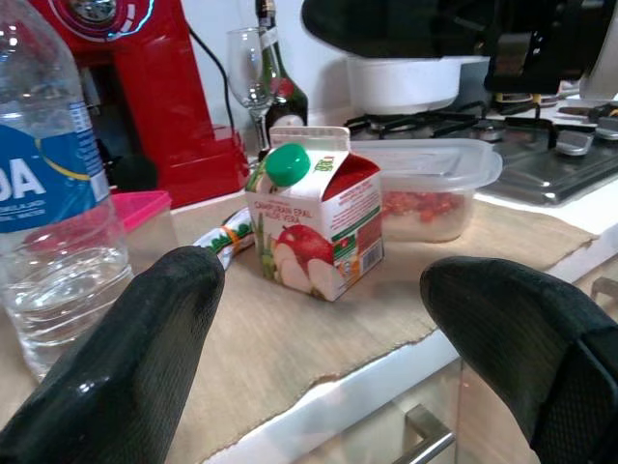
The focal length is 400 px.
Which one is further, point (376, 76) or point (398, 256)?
point (376, 76)

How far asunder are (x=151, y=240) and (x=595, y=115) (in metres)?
0.663

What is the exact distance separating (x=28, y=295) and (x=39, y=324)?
0.055 ft

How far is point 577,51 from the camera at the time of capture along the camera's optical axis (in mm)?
152

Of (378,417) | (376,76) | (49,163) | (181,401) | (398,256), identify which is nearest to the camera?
(181,401)

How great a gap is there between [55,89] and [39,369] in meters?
0.137

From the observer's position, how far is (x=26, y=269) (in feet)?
0.555

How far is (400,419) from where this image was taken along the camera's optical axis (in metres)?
0.261

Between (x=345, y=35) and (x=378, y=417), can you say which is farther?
(x=378, y=417)

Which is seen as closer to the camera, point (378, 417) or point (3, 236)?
point (3, 236)

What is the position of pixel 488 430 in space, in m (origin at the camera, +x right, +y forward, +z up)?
(0.155, 0.344, -0.176)

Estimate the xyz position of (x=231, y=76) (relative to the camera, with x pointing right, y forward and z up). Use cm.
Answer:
(-11.5, 55.8, 21.9)

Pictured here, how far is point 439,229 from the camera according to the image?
0.306 metres

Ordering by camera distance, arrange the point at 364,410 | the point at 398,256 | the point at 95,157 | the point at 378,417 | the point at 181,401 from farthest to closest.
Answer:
the point at 398,256
the point at 378,417
the point at 364,410
the point at 95,157
the point at 181,401

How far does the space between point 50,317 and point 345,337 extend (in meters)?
0.147

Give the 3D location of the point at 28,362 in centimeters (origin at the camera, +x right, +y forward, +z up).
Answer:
(-14.3, 19.7, -6.6)

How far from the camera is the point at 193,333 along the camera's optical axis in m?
0.081

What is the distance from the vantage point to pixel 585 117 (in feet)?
2.059

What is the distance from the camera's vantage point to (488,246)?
295 mm

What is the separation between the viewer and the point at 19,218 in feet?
0.515

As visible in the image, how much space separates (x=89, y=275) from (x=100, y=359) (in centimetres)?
15.1

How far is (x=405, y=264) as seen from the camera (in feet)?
0.928

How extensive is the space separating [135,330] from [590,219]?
0.367 meters
